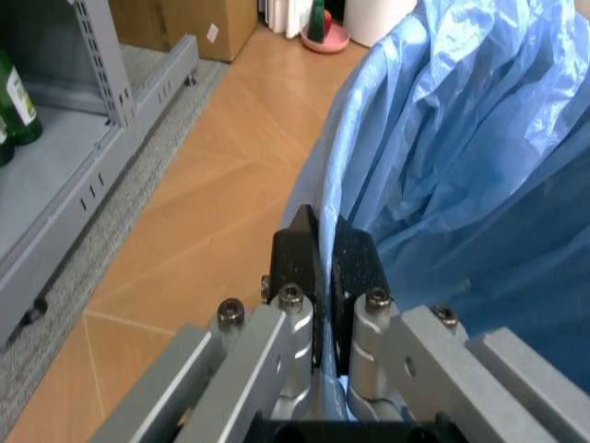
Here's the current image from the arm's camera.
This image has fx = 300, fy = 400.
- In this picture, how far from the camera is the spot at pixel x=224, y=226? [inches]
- Depth: 25.9 in.
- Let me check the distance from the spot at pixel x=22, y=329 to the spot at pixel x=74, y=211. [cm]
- Estimated: 17.0 cm.
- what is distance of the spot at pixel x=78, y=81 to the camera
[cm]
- The camera is 67.1 cm from the spot at pixel x=78, y=81.
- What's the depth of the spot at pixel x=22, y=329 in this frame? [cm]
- The depth is 50.3 cm.
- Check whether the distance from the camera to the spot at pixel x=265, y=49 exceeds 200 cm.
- no
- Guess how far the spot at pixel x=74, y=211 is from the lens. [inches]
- The camera is 22.6 in from the spot at pixel x=74, y=211.
